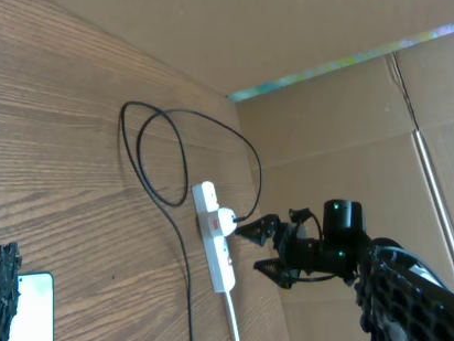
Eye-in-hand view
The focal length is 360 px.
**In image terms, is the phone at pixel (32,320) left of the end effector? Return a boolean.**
True

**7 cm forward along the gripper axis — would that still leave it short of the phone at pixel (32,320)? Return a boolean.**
True

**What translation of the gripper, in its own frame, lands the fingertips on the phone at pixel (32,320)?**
Left: 14.6 cm / down: 21.8 cm / forward: 15.0 cm

